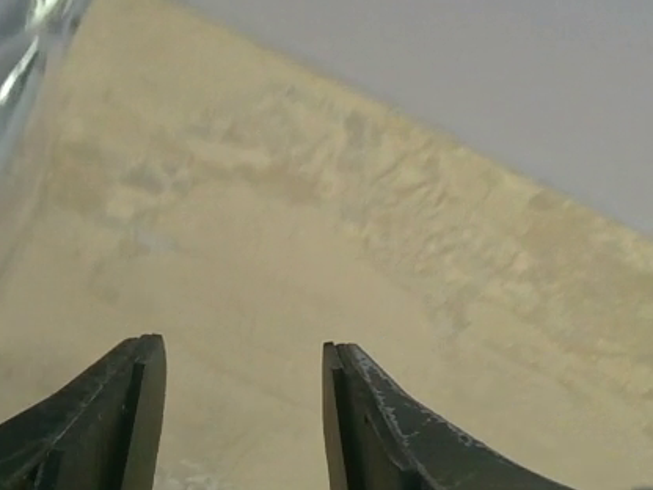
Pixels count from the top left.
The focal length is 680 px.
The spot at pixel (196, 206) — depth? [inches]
It's about 11.9 inches away.
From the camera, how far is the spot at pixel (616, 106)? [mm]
Roughly 369 millimeters from the viewpoint.
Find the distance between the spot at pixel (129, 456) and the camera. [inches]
Looks like 4.4 inches.
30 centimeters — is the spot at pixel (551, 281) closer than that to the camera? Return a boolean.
False
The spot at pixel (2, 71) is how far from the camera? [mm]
It's about 270 millimeters away.
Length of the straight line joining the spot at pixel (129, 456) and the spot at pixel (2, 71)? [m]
It's about 0.217 meters.
